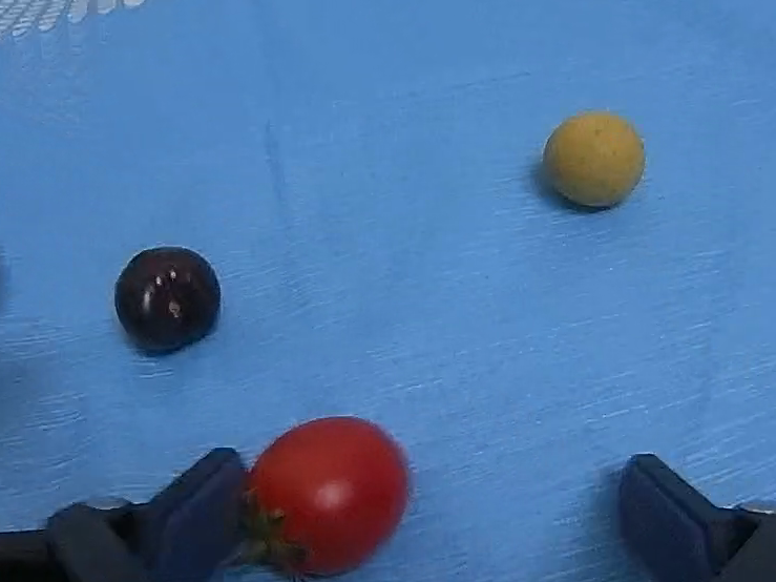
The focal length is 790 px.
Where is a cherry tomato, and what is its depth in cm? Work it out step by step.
Pixel: (328, 490)
Opposite edges: (248, 498), (407, 498)
Size in pixels = 407 - 248 = 159 px
Actual size ≈ 3.0 cm
Distance = focal length · actual size / size in pixels = 790 · 3.0 / 159 = 14.9 cm
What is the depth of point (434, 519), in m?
0.149
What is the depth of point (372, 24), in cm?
27.8
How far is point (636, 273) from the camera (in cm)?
19.0
